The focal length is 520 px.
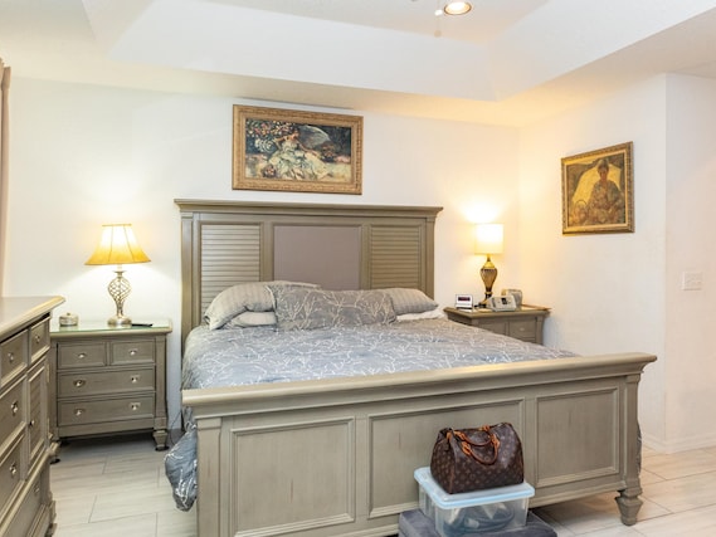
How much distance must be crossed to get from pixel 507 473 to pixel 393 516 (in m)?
0.47

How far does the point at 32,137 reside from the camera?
3.48 metres

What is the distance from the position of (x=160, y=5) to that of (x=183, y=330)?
2.09 metres

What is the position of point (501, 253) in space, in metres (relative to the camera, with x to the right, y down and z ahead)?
(1.25, -0.13, 4.46)

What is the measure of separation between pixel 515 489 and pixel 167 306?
275 cm

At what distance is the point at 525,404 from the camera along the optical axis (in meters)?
2.16

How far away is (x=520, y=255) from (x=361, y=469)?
3.24 meters

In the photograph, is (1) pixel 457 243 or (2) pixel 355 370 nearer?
(2) pixel 355 370

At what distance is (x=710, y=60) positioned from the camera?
2.98m

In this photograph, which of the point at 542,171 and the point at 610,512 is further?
the point at 542,171

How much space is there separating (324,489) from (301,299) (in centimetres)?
161

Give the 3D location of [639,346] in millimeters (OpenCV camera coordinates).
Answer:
(1886, 522, 3399)

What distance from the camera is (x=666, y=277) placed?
3.21m

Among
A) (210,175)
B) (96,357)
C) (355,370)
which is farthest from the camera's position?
(210,175)

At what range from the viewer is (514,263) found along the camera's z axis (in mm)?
4685

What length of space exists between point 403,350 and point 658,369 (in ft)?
5.98

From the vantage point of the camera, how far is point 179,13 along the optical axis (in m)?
3.09

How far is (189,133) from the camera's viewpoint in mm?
3779

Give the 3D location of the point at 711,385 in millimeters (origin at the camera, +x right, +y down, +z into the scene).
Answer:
(2326, 770, 3329)

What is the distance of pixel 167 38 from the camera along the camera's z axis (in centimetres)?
315

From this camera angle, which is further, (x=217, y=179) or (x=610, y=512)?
(x=217, y=179)

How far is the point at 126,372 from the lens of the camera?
326 centimetres

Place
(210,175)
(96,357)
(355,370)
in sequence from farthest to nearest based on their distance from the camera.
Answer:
(210,175) → (96,357) → (355,370)
